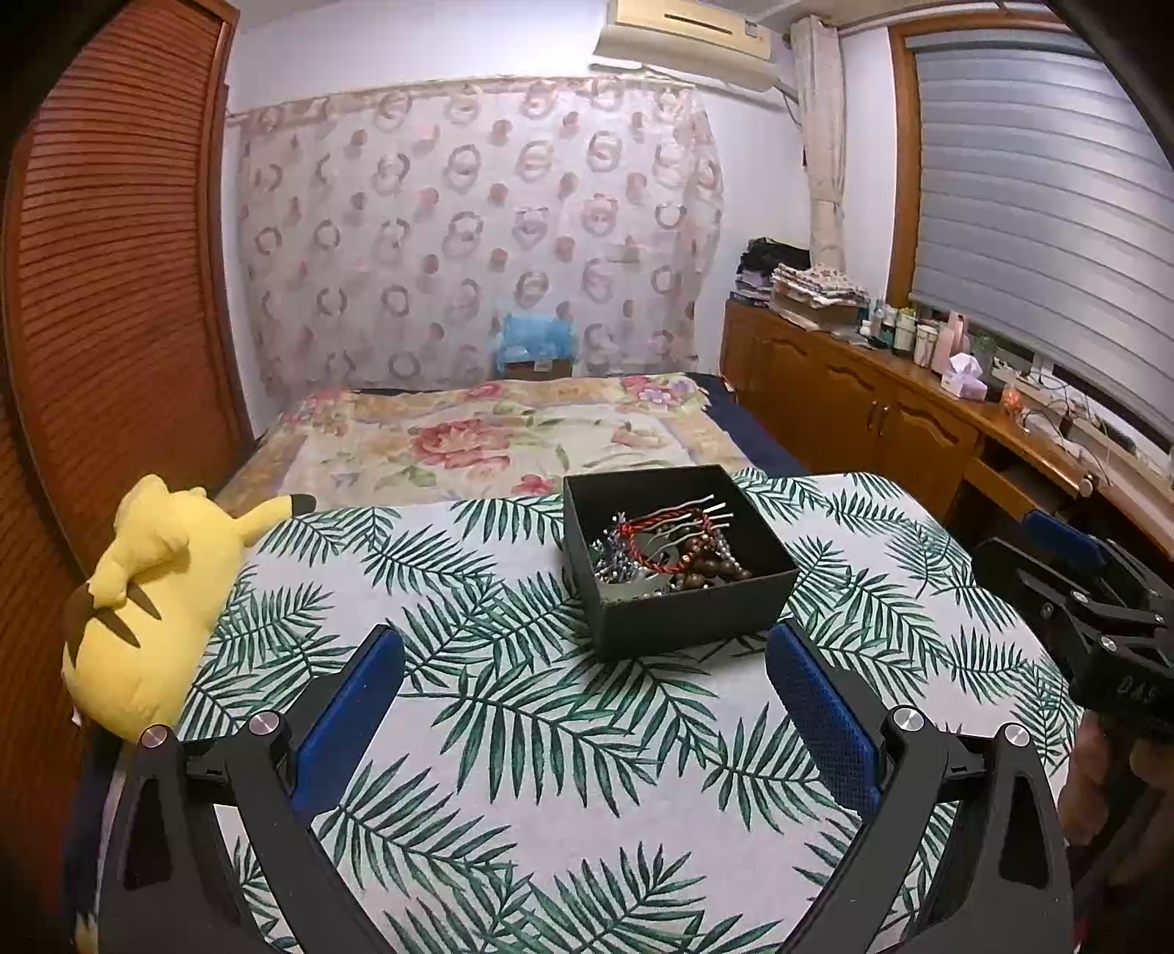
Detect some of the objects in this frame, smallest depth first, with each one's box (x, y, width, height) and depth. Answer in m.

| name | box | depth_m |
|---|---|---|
| floral blanket | [180, 470, 898, 484] | 0.194 |
| black box | [563, 465, 235, 194] | 0.250 |
| pink bottle | [930, 312, 33, 63] | 1.088 |
| wooden cabinet | [875, 387, 102, 132] | 1.094 |
| floral blanket | [218, 374, 530, 139] | 1.154 |
| folded cloth stack | [773, 263, 97, 45] | 1.466 |
| pink patterned curtain | [238, 77, 484, 323] | 1.611 |
| blue plastic bag | [496, 314, 81, 60] | 1.982 |

